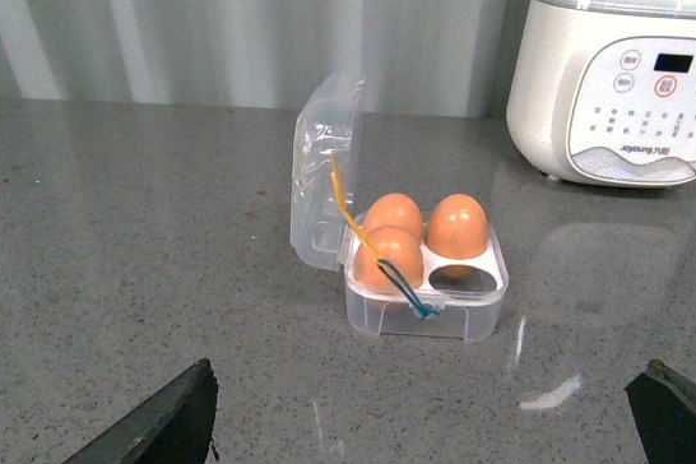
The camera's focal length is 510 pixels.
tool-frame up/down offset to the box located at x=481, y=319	Down by 10.6 centimetres
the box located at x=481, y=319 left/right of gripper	Right
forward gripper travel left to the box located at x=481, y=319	17.0 centimetres
